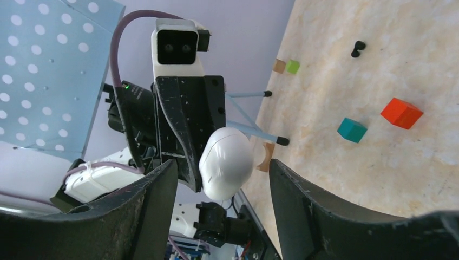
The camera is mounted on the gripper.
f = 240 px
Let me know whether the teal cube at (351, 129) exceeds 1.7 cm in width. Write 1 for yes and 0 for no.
1
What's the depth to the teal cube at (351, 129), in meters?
Around 0.330 m.
